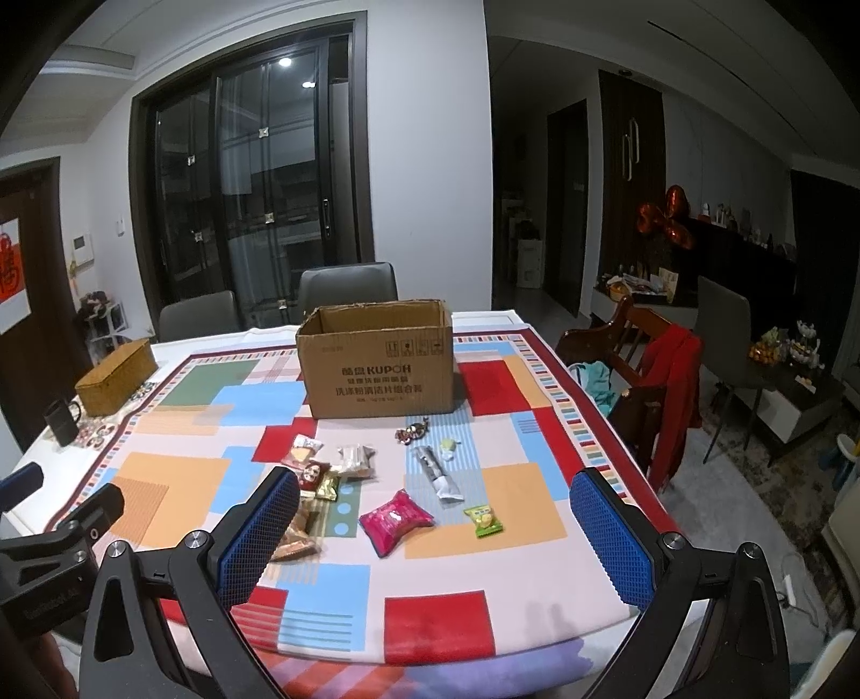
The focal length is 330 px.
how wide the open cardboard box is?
230 mm.
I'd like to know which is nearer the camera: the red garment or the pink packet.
The pink packet.
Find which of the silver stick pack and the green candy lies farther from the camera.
The silver stick pack.
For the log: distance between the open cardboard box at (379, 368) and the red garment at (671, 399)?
651 mm.
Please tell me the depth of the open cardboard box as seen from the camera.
482 mm.
